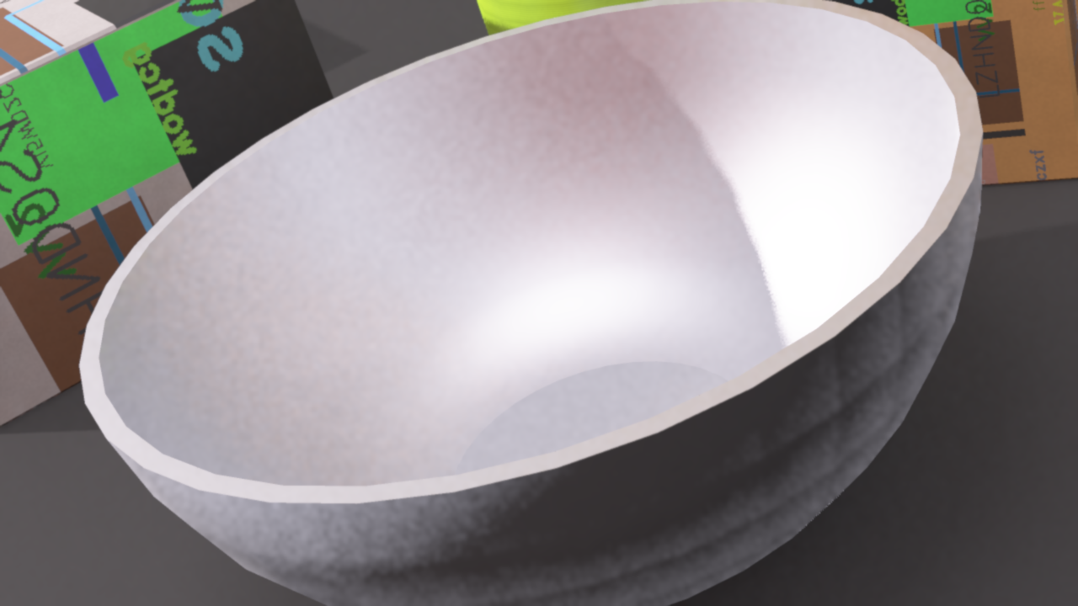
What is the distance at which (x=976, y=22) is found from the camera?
274 mm

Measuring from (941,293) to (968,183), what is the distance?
0.58 inches

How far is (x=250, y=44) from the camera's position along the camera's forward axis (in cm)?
33.1

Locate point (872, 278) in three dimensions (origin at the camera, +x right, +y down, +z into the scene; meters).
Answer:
(0.055, -0.004, 0.243)

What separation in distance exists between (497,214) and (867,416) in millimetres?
118

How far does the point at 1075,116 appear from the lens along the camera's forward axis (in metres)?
0.279

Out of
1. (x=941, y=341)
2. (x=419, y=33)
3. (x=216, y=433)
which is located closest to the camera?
(x=941, y=341)

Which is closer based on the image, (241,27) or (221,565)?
(221,565)

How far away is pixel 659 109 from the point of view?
279 millimetres

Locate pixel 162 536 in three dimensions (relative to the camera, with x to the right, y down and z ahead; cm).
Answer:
(-7.0, 4.4, 27.5)

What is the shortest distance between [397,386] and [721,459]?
0.370 feet

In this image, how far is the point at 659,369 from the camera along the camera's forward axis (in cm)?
26.7

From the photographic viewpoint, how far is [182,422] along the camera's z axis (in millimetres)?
235

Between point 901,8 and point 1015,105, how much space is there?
29 mm

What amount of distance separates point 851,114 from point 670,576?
9.9 cm

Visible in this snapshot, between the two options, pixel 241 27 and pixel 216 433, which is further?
pixel 241 27

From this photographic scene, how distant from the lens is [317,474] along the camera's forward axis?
0.252 meters

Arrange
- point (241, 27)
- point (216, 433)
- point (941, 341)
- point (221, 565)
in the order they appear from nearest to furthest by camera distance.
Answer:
point (941, 341) → point (216, 433) → point (221, 565) → point (241, 27)

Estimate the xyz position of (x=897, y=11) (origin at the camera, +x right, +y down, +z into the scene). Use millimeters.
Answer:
(68, -55, 278)

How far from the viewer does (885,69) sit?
0.237 meters

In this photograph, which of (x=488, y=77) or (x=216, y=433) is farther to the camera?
(x=488, y=77)

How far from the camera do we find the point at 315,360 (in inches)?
10.57

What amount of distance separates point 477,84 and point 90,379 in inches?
4.03
